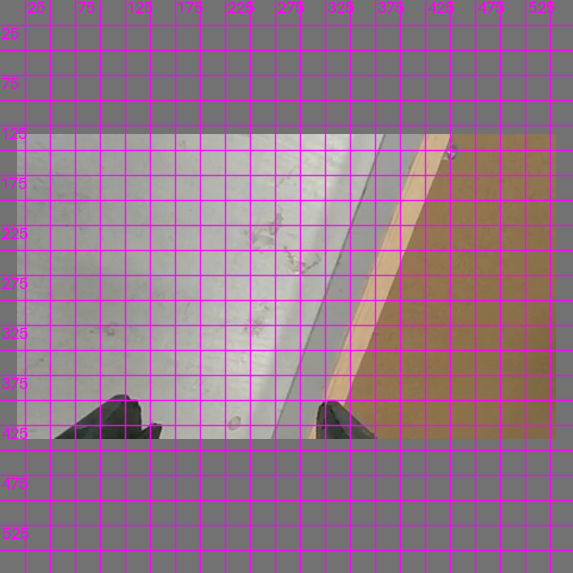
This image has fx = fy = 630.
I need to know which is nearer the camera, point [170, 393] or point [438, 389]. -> point [170, 393]
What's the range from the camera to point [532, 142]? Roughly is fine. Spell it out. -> three hundred millimetres
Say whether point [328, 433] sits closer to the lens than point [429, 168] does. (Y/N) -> Y
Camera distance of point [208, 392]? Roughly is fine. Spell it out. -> two hundred sixty millimetres
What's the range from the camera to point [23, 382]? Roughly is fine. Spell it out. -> two hundred fifteen millimetres
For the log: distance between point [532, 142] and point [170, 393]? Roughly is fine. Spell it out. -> two hundred millimetres
